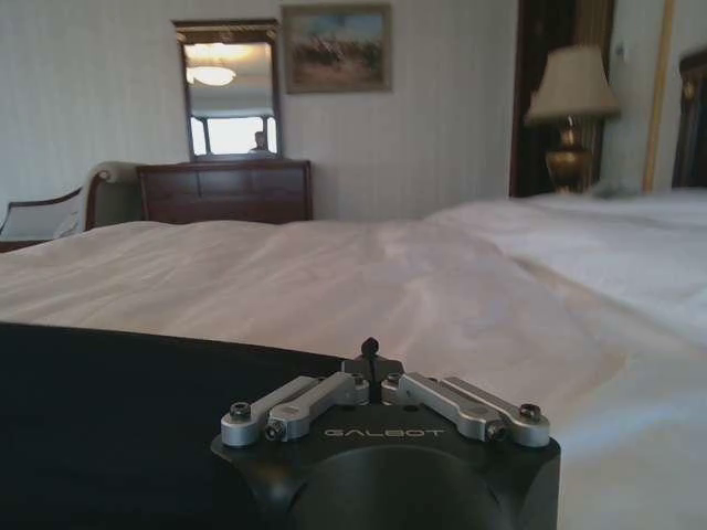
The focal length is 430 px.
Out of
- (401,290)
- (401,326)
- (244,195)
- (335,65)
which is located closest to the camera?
(401,326)

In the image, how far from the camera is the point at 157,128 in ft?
10.662

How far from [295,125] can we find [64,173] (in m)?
1.807

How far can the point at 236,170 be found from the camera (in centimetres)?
288.0

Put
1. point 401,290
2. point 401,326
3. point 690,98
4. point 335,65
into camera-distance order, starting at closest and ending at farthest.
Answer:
point 401,326
point 401,290
point 690,98
point 335,65

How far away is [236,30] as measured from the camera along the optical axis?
3.086 meters

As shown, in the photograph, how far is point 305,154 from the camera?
131.52 inches

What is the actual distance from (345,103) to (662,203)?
2860mm

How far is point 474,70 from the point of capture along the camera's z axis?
3.262 meters

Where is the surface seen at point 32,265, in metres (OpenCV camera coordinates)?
(-0.614, -0.008, 0.836)

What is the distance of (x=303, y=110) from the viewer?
10.740 ft

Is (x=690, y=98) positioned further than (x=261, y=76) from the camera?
No

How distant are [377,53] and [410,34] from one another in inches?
11.02

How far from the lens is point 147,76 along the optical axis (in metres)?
3.169

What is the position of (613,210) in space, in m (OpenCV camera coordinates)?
(0.477, -0.106, 0.773)

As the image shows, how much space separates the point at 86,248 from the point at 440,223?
972mm

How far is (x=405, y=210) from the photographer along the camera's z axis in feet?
11.371

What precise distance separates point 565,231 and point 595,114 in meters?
1.664

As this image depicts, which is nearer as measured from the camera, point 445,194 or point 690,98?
point 690,98

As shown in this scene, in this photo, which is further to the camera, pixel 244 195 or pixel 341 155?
pixel 341 155

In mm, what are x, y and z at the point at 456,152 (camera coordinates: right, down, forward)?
(848, -912, 3385)

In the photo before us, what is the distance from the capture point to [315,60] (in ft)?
10.485

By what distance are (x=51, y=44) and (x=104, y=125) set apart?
2.077ft
